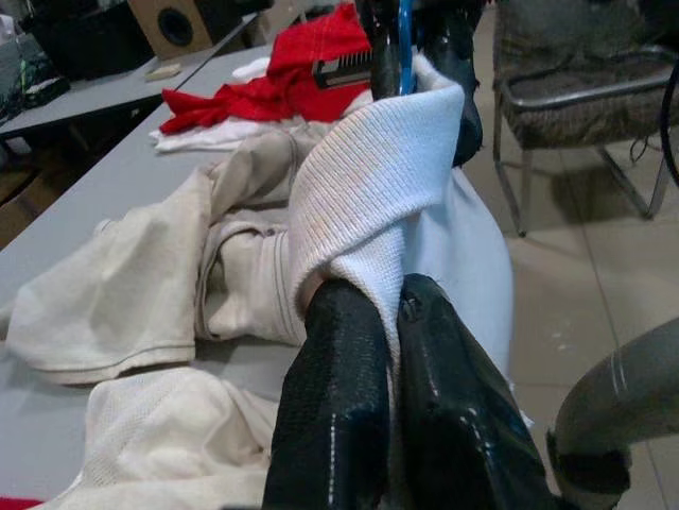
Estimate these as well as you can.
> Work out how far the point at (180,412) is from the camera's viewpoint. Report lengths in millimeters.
around 320 mm
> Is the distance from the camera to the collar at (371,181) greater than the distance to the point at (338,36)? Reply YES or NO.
NO
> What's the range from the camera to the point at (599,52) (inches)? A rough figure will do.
around 48 in
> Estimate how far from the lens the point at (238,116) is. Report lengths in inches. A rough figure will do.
around 31 in
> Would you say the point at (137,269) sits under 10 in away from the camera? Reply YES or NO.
NO
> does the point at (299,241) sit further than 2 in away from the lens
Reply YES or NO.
YES
